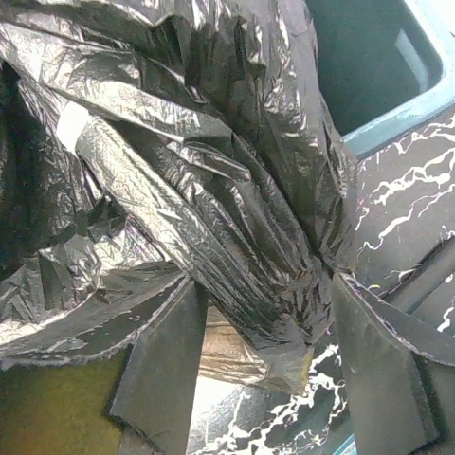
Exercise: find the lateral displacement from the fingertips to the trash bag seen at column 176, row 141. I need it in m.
Should be 0.028 m left.
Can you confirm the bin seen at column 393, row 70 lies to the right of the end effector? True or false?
true
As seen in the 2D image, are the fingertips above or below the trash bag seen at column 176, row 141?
In the 2D image, the fingertips are below the trash bag seen at column 176, row 141.
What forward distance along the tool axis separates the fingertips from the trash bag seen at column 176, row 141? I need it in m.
About 0.016 m.
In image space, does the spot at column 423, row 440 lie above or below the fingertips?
In the image, the spot at column 423, row 440 is below the fingertips.
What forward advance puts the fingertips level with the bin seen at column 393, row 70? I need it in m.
Estimated 0.117 m.
